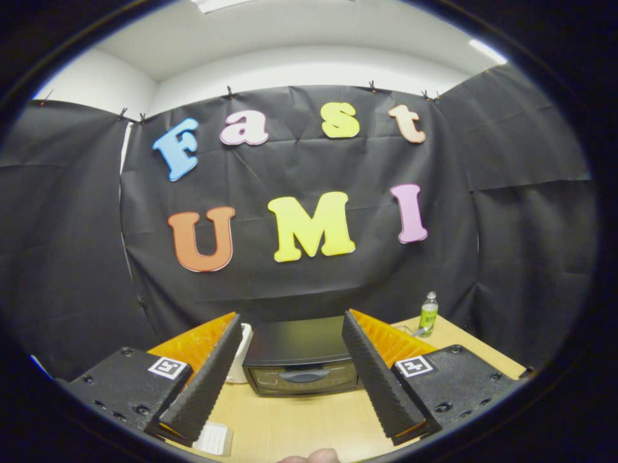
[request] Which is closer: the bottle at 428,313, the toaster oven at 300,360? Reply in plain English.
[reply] The toaster oven.
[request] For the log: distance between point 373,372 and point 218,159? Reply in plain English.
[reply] Just about 993 millimeters.
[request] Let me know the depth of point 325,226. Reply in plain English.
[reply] 877 millimeters or so.
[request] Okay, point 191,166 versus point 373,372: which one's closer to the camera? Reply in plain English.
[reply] It looks like point 373,372 is nearer.
